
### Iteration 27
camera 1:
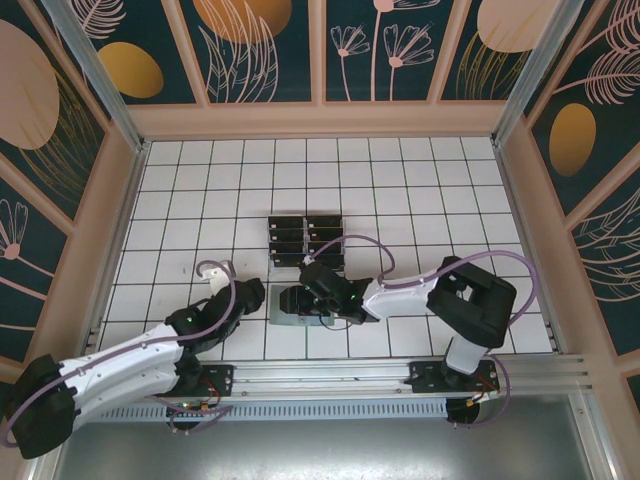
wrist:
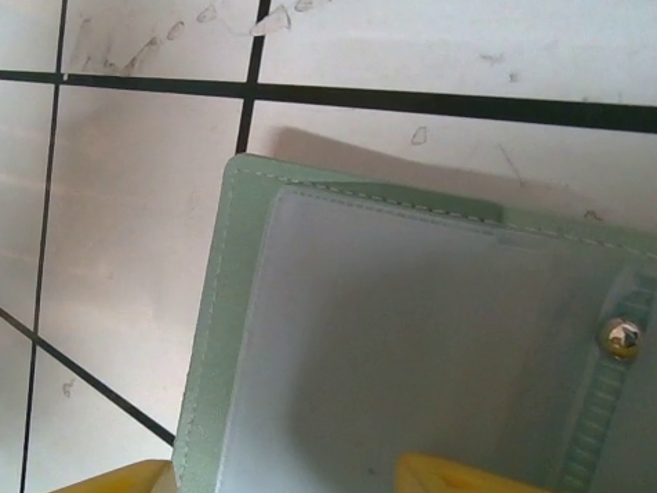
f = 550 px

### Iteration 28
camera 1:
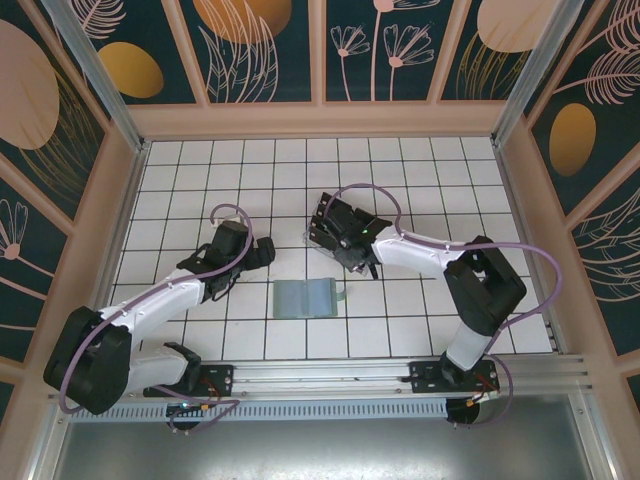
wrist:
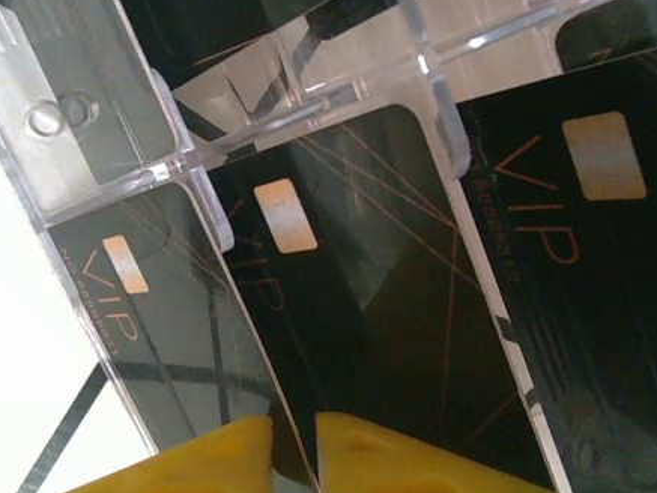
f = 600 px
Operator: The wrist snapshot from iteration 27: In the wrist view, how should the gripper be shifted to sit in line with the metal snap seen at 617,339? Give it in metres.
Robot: 0.050 right, 0.028 up
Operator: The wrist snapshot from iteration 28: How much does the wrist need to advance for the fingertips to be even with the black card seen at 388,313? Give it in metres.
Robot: 0.006
